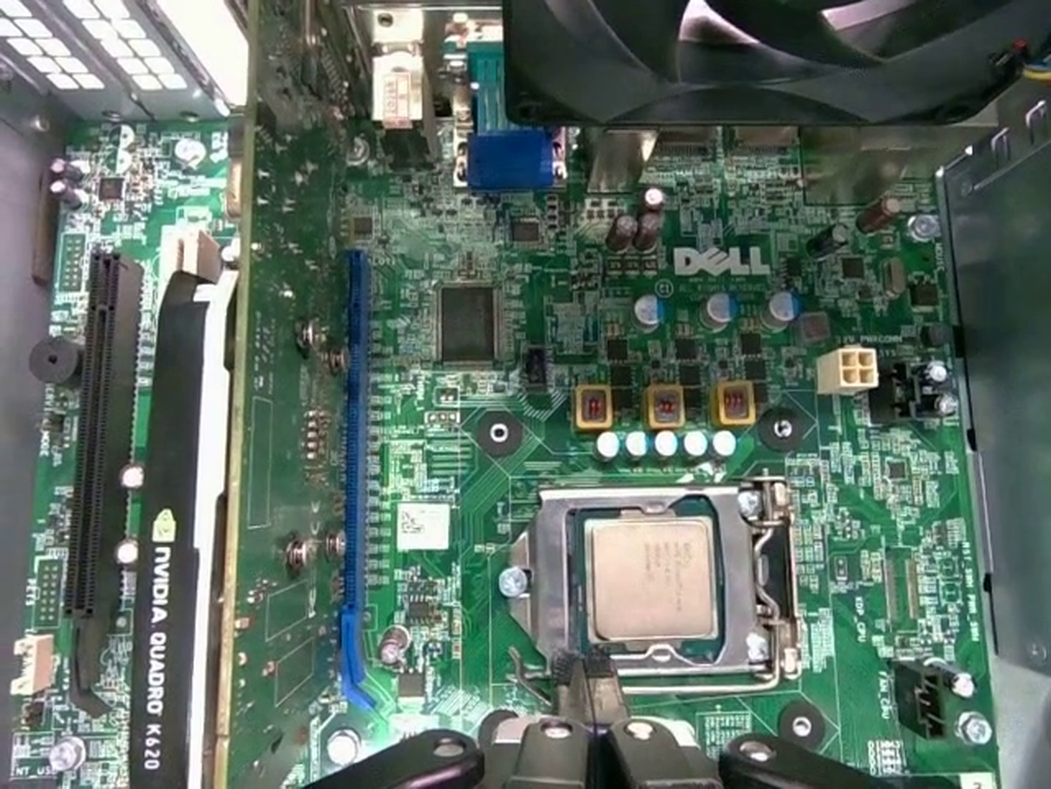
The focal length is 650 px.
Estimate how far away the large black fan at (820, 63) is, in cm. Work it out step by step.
Actual size ≈ 9.0 cm
Endpoints: (508, 63), (1020, 63)
Size in pixels = 1020 − 508 = 512 px
Depth = focal length × actual size ÷ size in pixels = 650 × 9.0 ÷ 512 = 11.4 cm
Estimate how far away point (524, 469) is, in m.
0.169
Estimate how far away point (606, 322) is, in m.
0.175
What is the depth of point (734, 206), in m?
0.180
